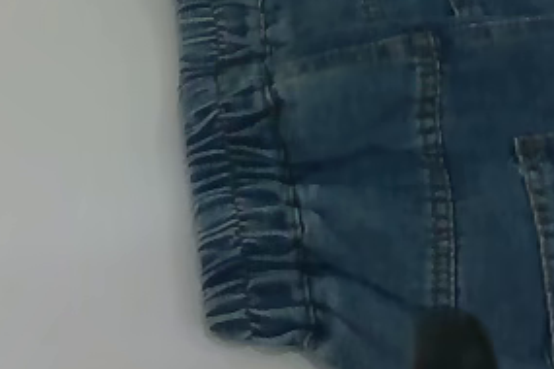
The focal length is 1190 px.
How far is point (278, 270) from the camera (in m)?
0.477
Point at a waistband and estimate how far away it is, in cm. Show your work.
Pixel: (249, 224)
Opposite edges: (183, 121), (276, 110)
Span in the image = √((276 − 183)² + (121 − 110)²) = 94 px
True span ≈ 4.1 cm
Distance from the camera = focal length × true span ÷ span in the image = 1190 × 4.1 ÷ 94 = 51.9 cm
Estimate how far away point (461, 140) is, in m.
0.513
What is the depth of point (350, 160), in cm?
50.4
